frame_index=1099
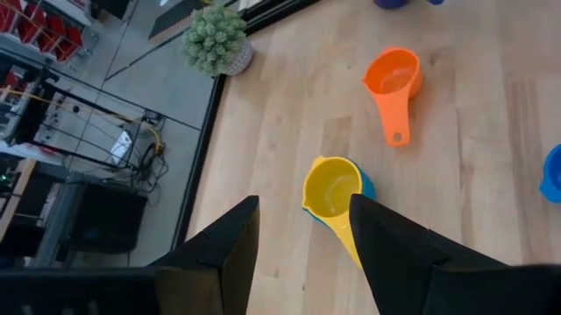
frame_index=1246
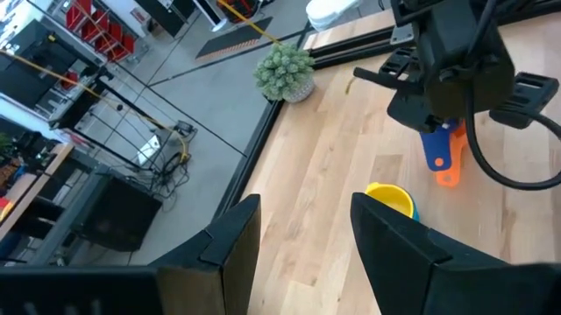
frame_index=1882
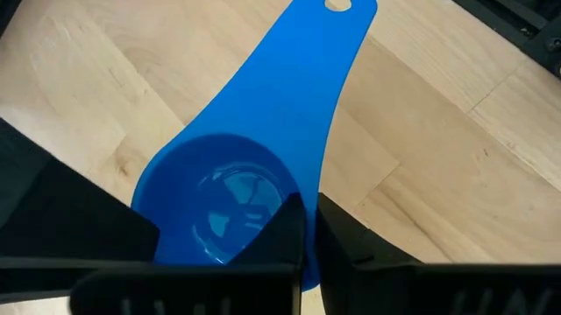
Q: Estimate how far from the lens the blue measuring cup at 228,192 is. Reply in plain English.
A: Roughly 0.126 m.
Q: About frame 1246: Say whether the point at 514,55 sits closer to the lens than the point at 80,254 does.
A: yes
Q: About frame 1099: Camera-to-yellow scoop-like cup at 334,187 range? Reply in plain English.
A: Close to 0.382 m.
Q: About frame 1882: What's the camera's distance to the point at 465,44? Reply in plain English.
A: Roughly 0.164 m from the viewpoint.
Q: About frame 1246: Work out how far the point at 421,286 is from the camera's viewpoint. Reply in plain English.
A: Roughly 0.063 m from the viewpoint.
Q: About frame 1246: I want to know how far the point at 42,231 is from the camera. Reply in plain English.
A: Roughly 2.350 m from the viewpoint.
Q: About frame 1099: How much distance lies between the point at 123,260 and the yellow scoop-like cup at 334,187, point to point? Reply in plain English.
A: Around 2.612 m.
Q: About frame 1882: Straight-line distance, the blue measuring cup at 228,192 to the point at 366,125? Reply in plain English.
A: The distance is about 0.103 m.
